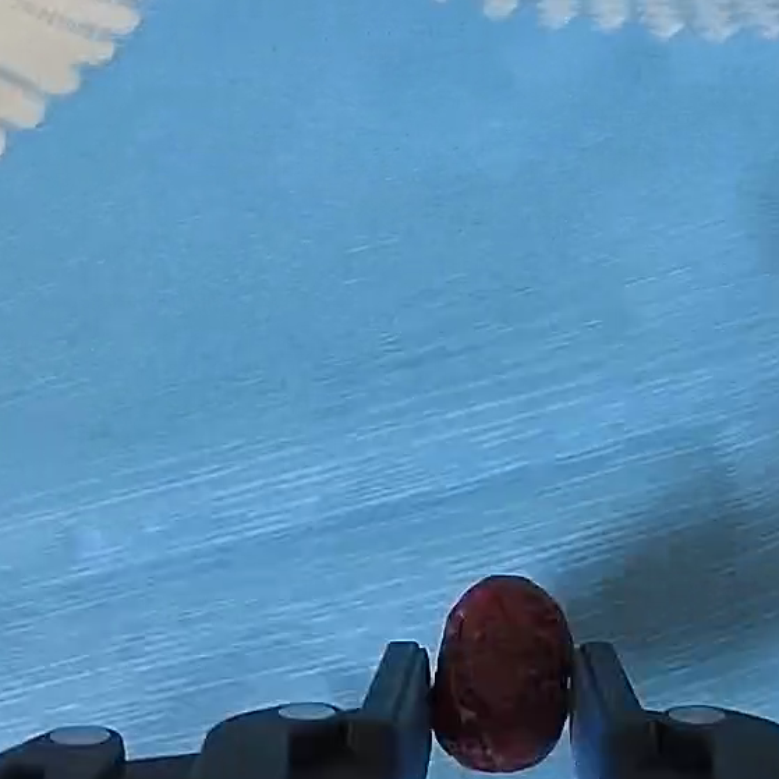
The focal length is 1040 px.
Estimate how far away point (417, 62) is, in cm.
25.1
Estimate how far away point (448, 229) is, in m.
0.222
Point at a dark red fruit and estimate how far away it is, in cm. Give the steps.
Location: (507, 644)
Endpoints: (493, 773), (514, 576)
Apparent span = √((514 - 493)² + (773 - 576)²) = 198 px
Physical span ≈ 2.8 cm
Depth = focal length · physical span / apparent span = 1040 · 2.8 / 198 = 14.7 cm
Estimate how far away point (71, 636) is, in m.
0.172
